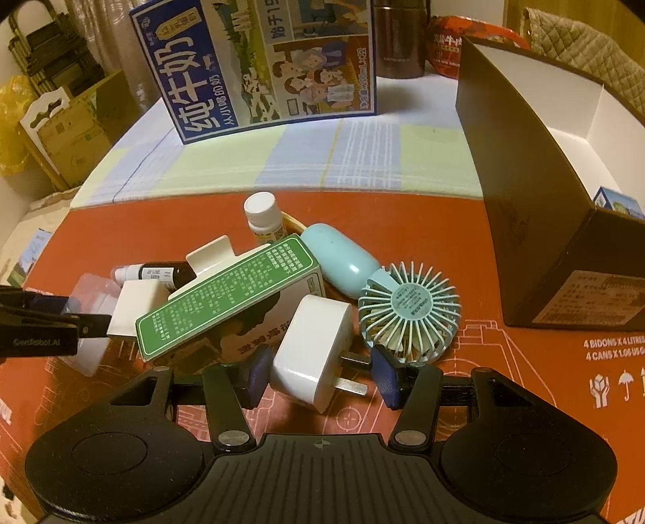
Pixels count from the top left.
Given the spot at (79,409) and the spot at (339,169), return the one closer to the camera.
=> The spot at (79,409)
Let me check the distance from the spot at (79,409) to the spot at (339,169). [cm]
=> Around 33.9 centimetres
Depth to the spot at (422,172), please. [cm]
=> Around 28.0 centimetres
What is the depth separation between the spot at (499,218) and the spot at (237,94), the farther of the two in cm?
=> Around 10.7 centimetres
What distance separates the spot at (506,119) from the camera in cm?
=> Around 17.3 centimetres
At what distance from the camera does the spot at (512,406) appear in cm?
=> Around 6.8 centimetres
